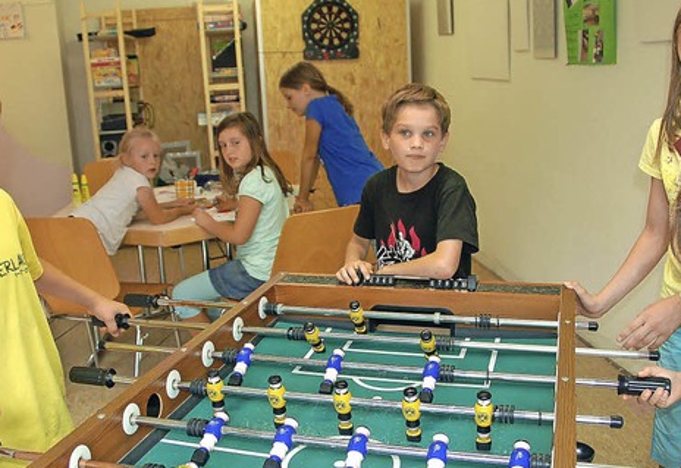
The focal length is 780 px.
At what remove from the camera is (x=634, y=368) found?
127 inches

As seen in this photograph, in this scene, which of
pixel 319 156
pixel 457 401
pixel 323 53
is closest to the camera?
pixel 457 401

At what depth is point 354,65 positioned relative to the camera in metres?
6.66

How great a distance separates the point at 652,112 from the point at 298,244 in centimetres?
147

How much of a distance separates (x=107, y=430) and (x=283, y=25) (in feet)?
18.9

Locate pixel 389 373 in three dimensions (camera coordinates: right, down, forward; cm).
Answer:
(10, 29, 163)

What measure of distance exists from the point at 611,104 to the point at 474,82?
1.98 meters

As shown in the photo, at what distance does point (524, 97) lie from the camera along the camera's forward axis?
4389 millimetres

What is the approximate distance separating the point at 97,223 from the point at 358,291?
190 cm

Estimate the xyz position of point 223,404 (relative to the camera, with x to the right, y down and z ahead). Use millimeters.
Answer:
(-223, 325, 1483)

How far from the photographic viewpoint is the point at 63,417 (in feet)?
5.62

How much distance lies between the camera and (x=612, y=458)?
8.81 feet

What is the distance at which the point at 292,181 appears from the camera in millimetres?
5187

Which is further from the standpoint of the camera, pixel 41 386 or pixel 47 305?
pixel 47 305

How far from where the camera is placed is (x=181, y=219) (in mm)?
3597

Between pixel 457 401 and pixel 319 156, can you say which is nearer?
pixel 457 401

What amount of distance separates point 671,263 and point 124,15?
20.1 feet

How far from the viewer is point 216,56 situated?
6742 mm

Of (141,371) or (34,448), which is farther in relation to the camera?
(141,371)

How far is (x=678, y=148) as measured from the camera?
1778mm

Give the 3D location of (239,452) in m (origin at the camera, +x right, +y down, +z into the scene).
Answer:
(-0.17, 0.37, 1.32)

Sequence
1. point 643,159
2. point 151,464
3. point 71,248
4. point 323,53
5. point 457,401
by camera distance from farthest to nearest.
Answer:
1. point 323,53
2. point 71,248
3. point 643,159
4. point 457,401
5. point 151,464

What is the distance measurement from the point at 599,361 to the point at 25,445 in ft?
8.53
